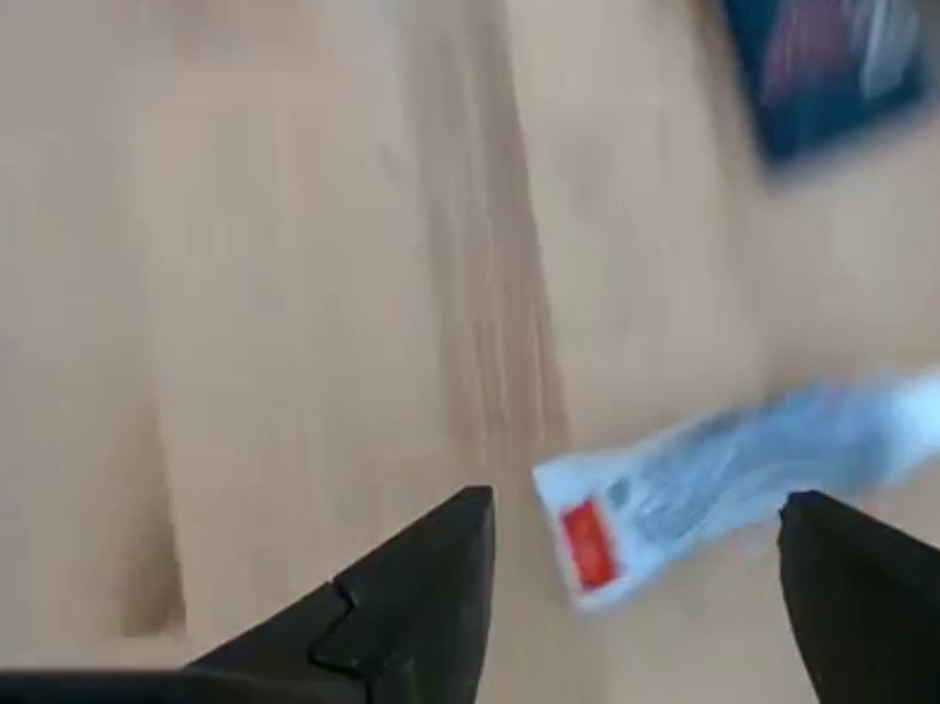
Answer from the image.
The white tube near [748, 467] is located 73 millimetres from the end effector's fingertips.
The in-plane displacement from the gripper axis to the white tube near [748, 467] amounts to 32 millimetres to the right and 23 millimetres down.
